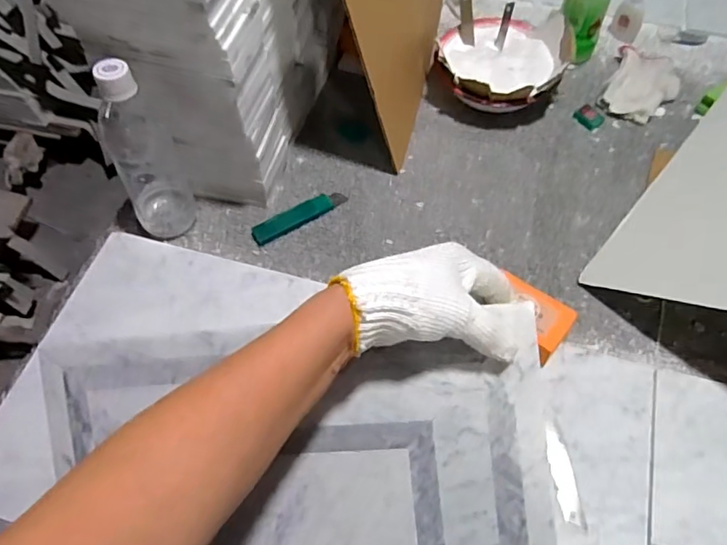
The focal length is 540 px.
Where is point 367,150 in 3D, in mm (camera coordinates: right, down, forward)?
(6, -160, 713)

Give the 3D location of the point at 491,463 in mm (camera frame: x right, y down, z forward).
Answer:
(94, 140, 392)

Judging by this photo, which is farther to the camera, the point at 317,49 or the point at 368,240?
the point at 317,49

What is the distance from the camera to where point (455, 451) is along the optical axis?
0.396 m

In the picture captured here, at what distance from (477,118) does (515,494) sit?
1.664 ft

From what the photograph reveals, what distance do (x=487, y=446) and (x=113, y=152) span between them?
0.454m

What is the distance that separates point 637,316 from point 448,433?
30.3 centimetres

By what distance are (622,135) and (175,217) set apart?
0.586 m

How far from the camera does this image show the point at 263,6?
52.1 cm

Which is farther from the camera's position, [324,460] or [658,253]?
[658,253]

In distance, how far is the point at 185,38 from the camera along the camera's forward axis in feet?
1.555

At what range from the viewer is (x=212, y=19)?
1.465 feet

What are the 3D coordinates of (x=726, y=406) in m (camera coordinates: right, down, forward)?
(0.355, 0.131, 0.520)

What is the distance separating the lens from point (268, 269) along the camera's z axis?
612 mm

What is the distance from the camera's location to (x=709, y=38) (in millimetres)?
811

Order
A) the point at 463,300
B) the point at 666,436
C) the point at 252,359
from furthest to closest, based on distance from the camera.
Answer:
1. the point at 666,436
2. the point at 463,300
3. the point at 252,359

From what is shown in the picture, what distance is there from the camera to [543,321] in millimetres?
536

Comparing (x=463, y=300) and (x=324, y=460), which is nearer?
(x=463, y=300)

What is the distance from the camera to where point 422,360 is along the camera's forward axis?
0.393m

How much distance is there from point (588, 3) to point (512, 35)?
0.103 meters

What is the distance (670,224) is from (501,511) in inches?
16.09

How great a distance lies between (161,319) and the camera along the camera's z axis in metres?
0.571

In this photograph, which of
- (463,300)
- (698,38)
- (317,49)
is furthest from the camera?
(698,38)
